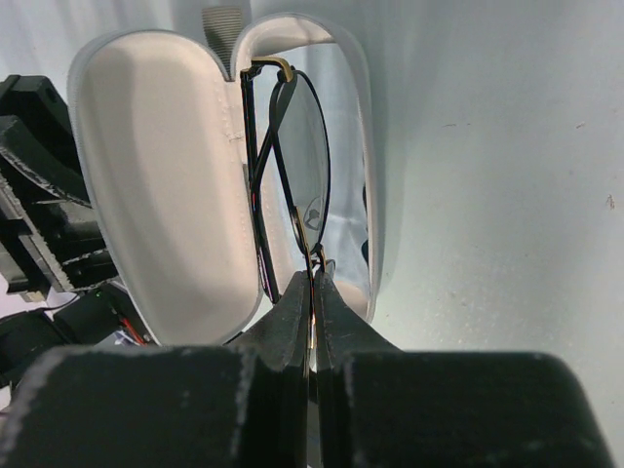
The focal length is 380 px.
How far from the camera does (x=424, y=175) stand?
0.206 meters

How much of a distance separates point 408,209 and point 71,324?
1.416ft

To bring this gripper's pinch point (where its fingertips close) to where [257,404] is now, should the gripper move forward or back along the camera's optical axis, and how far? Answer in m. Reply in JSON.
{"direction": "back", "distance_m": 0.109}

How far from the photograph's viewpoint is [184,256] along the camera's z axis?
0.641 ft

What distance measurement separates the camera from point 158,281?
7.36 inches

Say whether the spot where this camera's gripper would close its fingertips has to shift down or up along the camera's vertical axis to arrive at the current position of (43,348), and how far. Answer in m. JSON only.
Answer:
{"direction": "down", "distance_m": 0.115}

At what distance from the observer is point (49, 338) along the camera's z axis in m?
0.429

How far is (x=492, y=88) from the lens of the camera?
170 mm

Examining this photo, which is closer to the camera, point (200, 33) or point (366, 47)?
point (366, 47)

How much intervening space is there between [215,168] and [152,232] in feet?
0.143

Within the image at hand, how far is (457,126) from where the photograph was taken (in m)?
0.185

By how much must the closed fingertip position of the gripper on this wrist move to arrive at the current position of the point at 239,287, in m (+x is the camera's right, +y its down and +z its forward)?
(-0.039, 0.015, 0.063)

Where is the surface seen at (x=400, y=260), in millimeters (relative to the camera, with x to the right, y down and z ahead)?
(55, 20, 240)

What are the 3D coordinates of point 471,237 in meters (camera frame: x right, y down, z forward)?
(0.086, 0.005, 0.207)

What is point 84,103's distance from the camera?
15.4cm

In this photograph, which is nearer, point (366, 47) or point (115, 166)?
point (115, 166)

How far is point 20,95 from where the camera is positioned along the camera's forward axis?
0.611ft

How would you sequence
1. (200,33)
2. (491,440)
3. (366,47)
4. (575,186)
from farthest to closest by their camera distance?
(200,33) → (366,47) → (575,186) → (491,440)

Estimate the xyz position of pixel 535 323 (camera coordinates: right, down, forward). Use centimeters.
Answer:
(12.3, 5.2, 20.9)

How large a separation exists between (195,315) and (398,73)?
0.520 feet

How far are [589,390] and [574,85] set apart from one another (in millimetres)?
160

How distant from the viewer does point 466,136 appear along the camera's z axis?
185 millimetres

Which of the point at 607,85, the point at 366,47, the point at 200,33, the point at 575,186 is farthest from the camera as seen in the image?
the point at 200,33

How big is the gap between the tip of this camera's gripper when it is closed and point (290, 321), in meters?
0.055

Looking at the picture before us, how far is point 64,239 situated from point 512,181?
0.752 feet

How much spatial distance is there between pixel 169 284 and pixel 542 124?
187mm

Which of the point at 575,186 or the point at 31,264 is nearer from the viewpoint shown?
the point at 575,186
